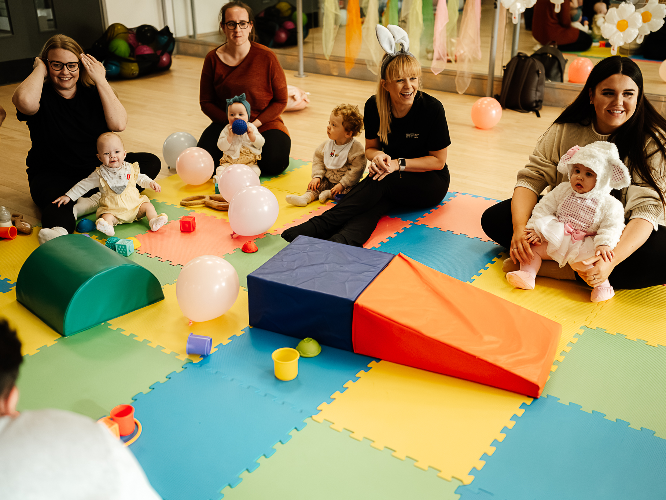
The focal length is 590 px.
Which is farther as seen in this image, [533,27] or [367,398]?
[533,27]

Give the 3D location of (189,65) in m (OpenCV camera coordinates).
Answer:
(-1.90, -2.45, 7.86)

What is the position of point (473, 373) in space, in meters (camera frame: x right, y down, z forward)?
(0.50, 0.44, 2.14)

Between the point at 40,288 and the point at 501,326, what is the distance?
188 centimetres

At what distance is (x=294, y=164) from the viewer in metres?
4.41

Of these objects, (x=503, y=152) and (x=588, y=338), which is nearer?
(x=588, y=338)

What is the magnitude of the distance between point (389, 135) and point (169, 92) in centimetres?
394

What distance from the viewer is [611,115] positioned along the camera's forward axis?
8.60 ft

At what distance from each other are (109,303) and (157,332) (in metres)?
0.25

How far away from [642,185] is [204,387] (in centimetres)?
207

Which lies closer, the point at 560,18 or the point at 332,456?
the point at 332,456

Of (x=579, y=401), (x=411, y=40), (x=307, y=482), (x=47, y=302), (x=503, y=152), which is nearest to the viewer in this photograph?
(x=307, y=482)

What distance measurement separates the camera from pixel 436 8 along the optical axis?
5926 mm

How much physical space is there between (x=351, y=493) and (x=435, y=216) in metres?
2.11

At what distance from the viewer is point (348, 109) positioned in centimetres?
354

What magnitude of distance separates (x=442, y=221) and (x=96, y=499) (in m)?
2.85

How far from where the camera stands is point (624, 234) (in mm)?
2595

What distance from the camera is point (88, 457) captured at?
0.82 metres

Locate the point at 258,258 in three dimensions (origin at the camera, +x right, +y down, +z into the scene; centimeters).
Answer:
(-38, 5, 305)

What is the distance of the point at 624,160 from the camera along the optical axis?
267 cm

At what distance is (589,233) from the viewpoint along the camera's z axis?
263 cm

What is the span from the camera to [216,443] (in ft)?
6.19

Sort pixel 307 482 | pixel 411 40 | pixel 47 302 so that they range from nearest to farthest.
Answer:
pixel 307 482 → pixel 47 302 → pixel 411 40
